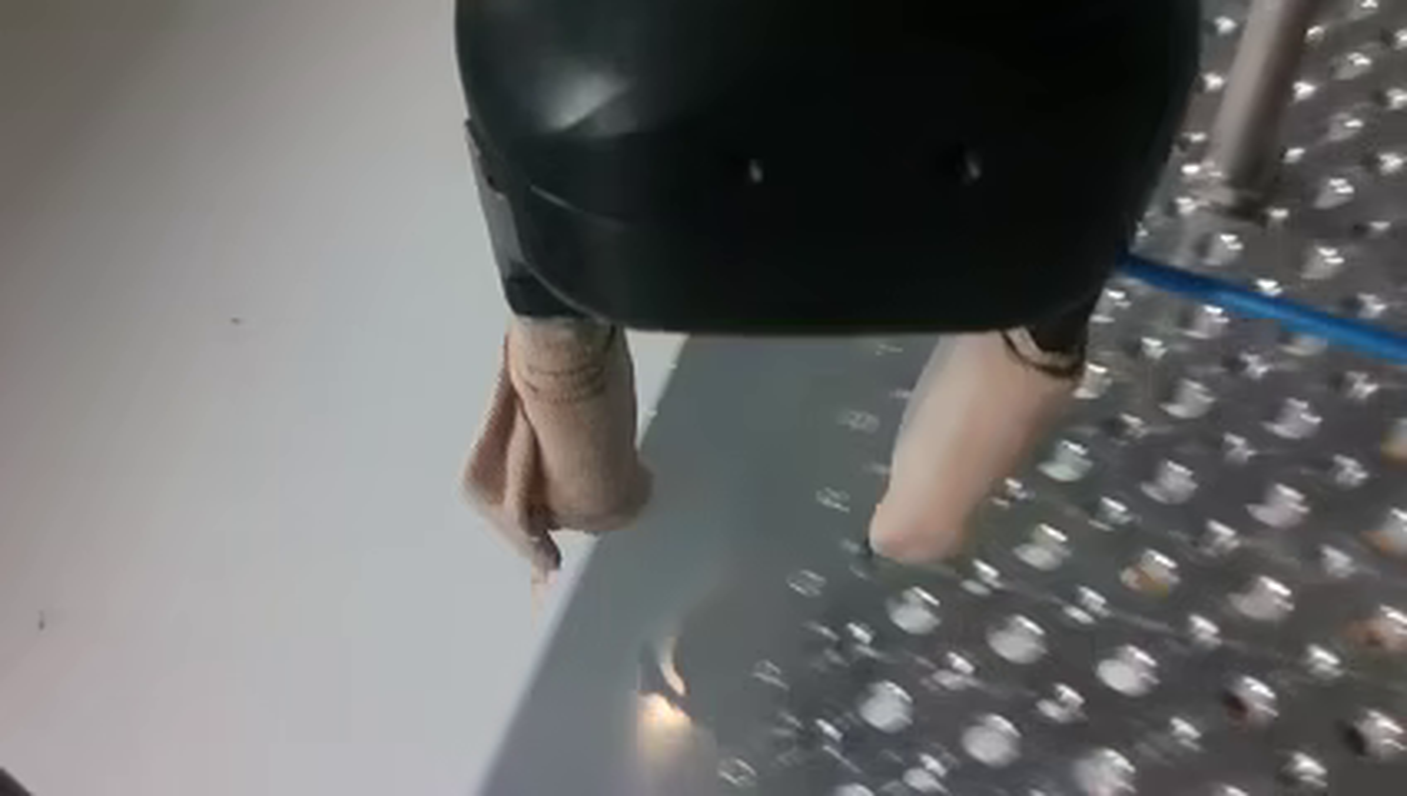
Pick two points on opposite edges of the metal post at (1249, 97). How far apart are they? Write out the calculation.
Actual span ≈ 1.3 cm
Endpoints: (1226, 91), (1286, 107)
Span in the image = √((1286 − 1226)² + (107 − 91)²) = 62 px
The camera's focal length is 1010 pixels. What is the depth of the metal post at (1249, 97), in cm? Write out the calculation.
Distance = focal length × actual span ÷ span in the image = 1010 × 1.3 ÷ 62 = 21.2 cm
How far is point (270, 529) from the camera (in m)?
0.243
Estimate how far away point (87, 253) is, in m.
0.313
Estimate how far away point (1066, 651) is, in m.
0.189
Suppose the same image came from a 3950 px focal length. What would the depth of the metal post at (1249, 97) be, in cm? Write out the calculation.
Distance = focal length × actual span ÷ span in the image = 3950 × 1.3 ÷ 62 = 82.8 cm
